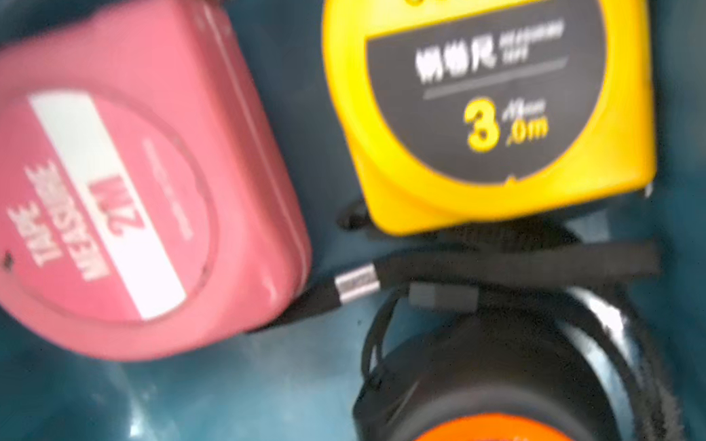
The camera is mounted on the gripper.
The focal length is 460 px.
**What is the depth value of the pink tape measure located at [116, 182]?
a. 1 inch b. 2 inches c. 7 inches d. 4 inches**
d. 4 inches

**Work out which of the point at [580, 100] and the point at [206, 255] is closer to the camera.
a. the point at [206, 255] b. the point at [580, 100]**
b. the point at [580, 100]

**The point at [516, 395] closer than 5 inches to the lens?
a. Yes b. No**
a. Yes

